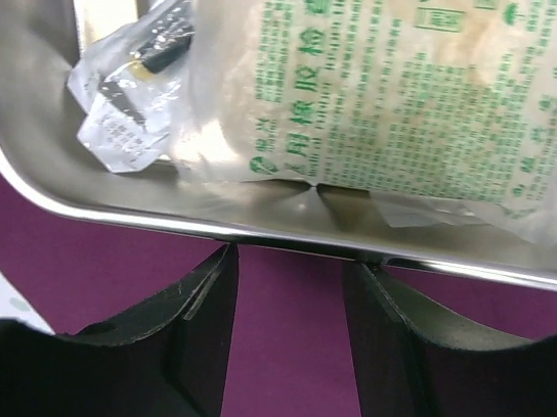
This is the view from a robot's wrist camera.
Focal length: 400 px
Along the camera's viewing axis, the surface at (526,161) is 10.7 cm out.
As the crow flies, the surface at (526,161) to the surface at (344,386) is 14.3 cm.
From the camera's viewpoint, the farther of the surface at (344,386) and the surface at (24,165) is the surface at (344,386).
Measured in 3D, the distance from the surface at (247,332) to the surface at (481,100) is 14.8 cm.
From the viewpoint of this photo, the surface at (257,335) is 19.8 cm away.
